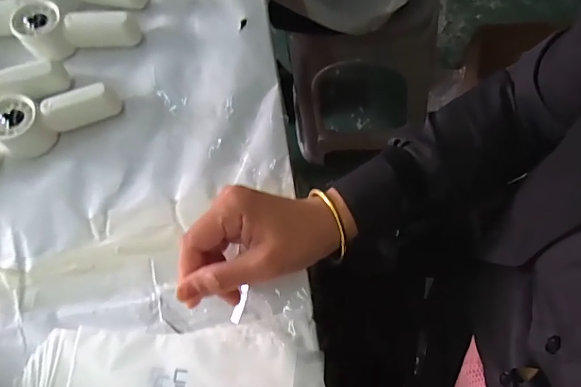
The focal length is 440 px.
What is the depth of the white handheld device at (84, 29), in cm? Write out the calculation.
Opposite edges: (9, 25), (139, 43)
Physical size ≈ 12.8 cm
Size in the image = √((139 − 9)² + (43 − 25)²) = 131 px
Depth = focal length × physical size ÷ size in the image = 440 × 12.8 ÷ 131 = 43.0 cm
